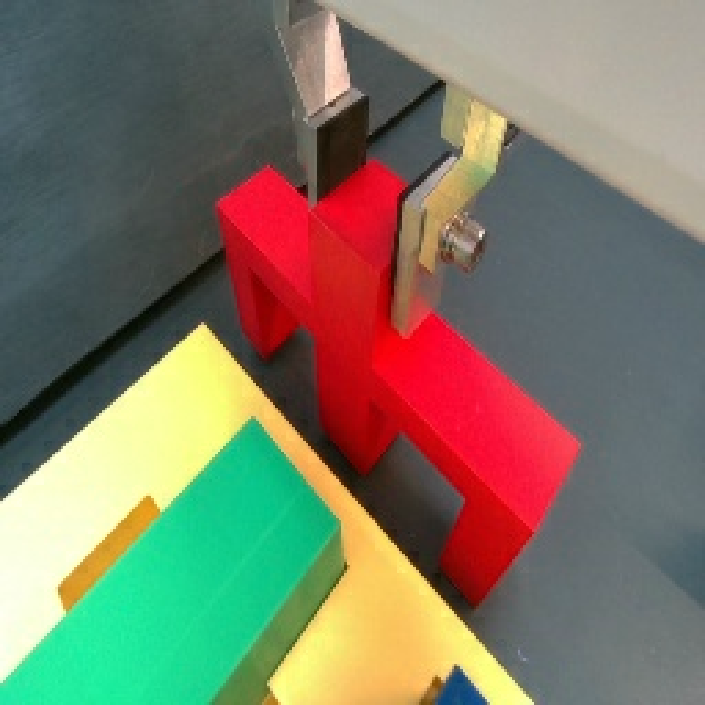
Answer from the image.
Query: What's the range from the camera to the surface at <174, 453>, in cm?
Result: Estimated at 15.3 cm.
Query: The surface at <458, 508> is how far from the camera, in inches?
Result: I'd estimate 7.8 in.
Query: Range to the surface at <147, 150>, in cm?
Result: That's 25.1 cm.
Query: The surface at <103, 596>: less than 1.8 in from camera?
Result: no
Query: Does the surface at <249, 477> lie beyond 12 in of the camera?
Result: no
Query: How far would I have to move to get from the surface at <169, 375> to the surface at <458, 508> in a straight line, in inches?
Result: ~5.2 in
